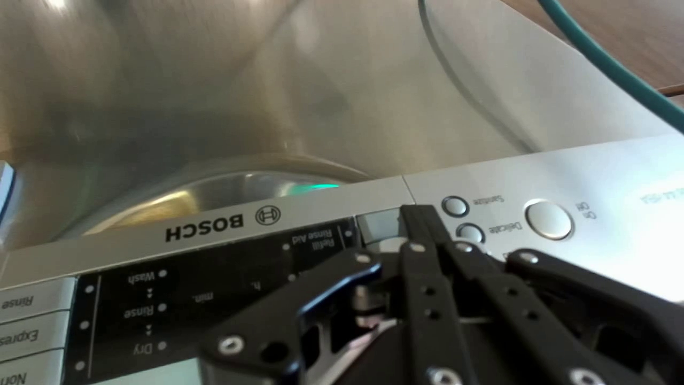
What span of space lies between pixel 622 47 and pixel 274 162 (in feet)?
1.08

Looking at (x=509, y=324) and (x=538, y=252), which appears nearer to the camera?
(x=509, y=324)

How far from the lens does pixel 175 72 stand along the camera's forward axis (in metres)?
0.32

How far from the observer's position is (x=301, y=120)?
27.1 centimetres

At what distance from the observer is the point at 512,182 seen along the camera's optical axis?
0.660ft

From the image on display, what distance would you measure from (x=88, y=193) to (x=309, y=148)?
12.8cm

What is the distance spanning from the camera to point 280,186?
0.22 metres

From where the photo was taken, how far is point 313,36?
14.42 inches

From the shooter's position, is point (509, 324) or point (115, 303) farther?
point (115, 303)

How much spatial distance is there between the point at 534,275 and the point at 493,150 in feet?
0.48

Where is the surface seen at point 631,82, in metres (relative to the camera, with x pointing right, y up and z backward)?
(0.149, 0.058, -0.203)

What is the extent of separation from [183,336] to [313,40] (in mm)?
289

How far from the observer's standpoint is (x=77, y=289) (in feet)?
0.52

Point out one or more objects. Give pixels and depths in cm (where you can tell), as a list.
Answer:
- silver rectangular button (377,224): 18.2 cm
- teal cable (609,66)
- dark display (214,283): 16.3 cm

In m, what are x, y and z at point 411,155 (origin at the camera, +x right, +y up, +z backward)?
(0.042, 0.024, -0.243)

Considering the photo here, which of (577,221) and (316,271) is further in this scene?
(577,221)

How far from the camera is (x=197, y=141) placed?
0.26 m

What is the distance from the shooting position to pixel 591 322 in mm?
106
